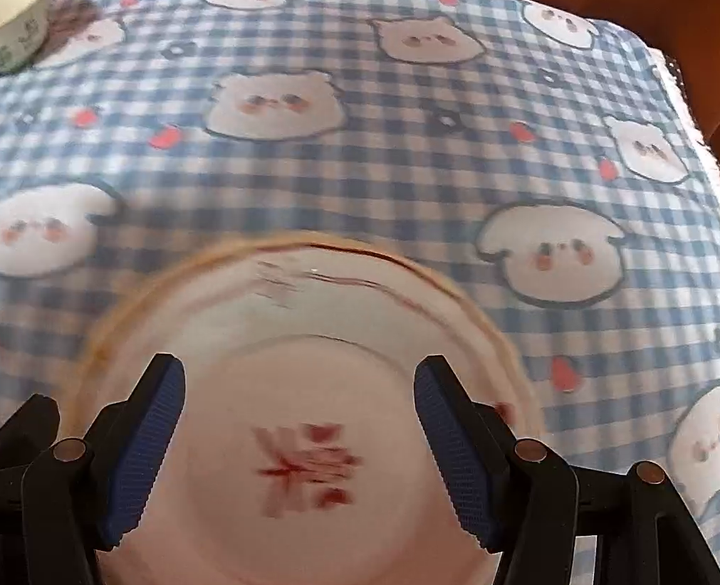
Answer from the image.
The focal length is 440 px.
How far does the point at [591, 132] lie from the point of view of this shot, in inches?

12.8

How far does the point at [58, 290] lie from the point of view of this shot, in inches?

8.3

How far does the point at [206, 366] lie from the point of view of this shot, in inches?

7.0

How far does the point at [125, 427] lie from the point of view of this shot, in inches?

3.1

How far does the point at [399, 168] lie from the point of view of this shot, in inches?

10.9

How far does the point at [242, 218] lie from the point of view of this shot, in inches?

9.7

